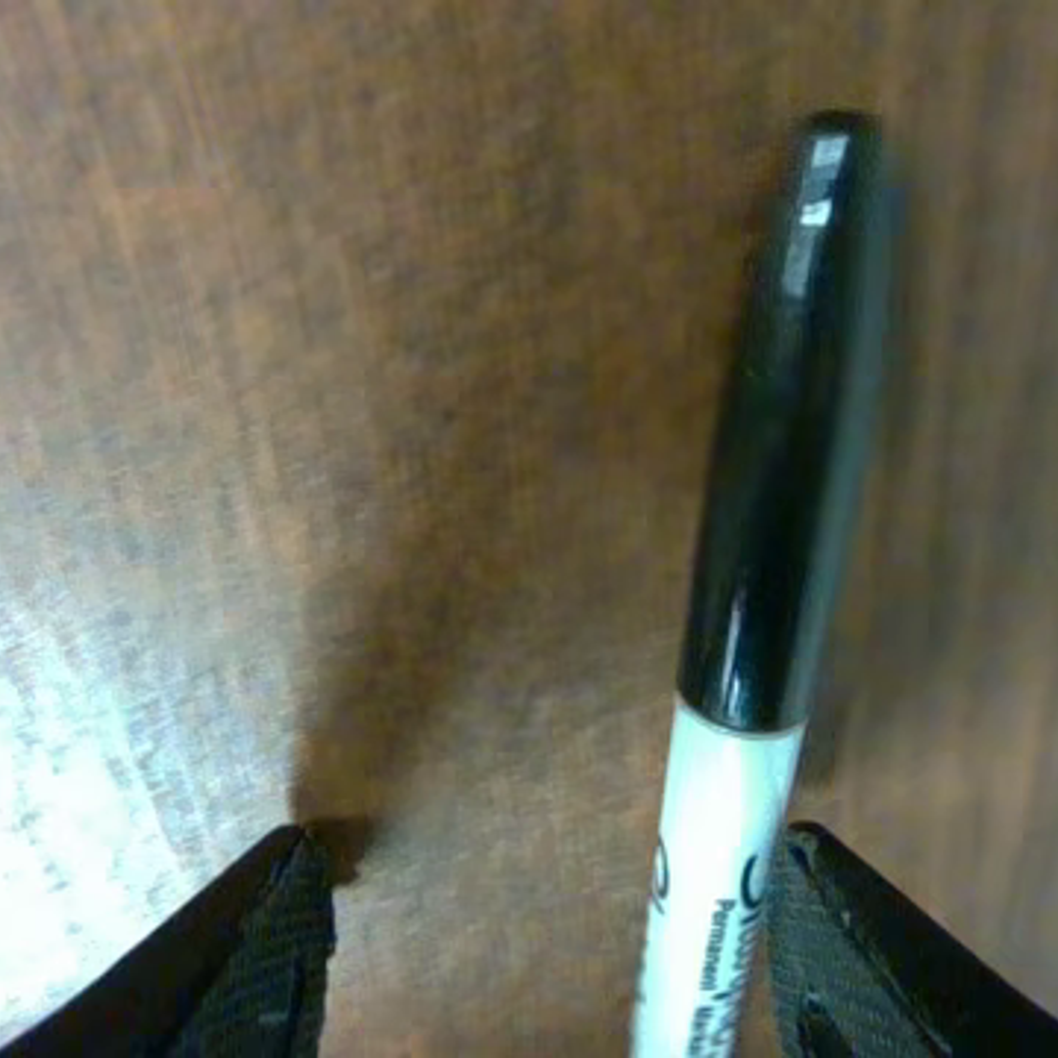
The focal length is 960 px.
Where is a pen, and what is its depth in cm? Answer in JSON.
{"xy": [803, 380], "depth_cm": 8.0}
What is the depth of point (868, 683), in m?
0.106
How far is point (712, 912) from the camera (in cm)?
9.4
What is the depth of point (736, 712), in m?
0.087
